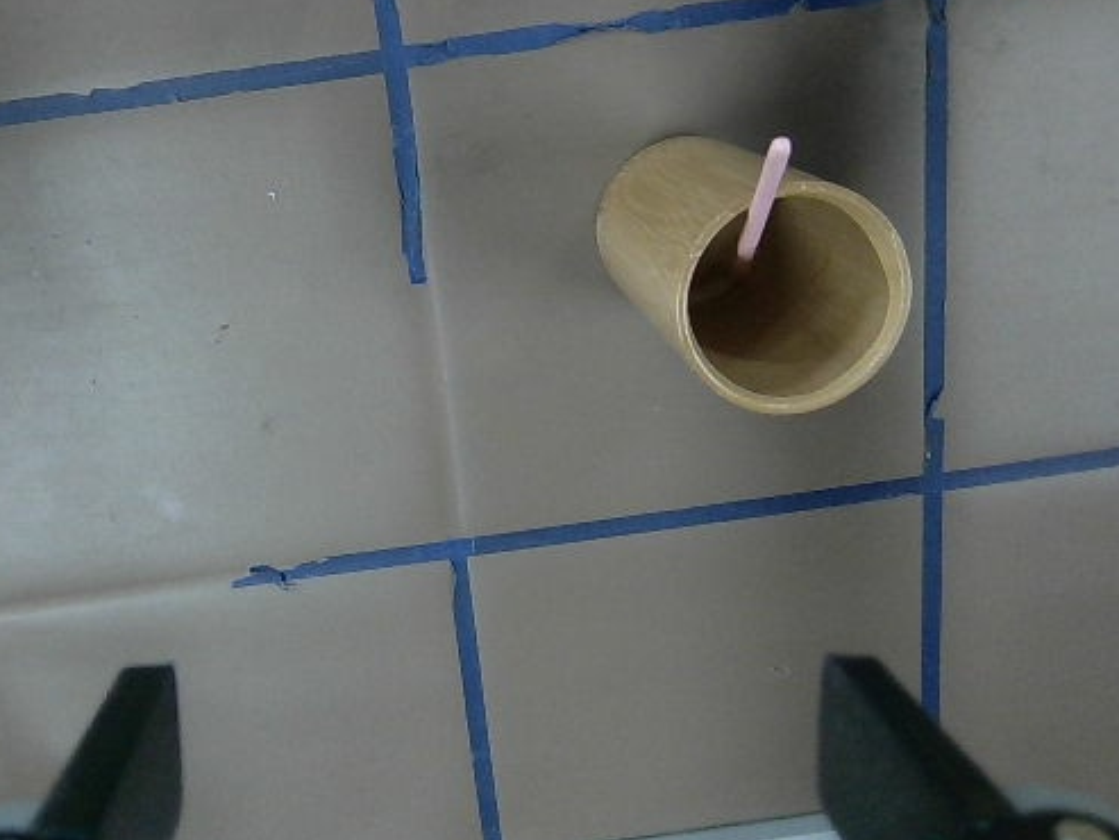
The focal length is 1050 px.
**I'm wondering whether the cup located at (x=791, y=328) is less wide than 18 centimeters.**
yes

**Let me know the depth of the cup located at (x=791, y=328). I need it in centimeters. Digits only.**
42.0

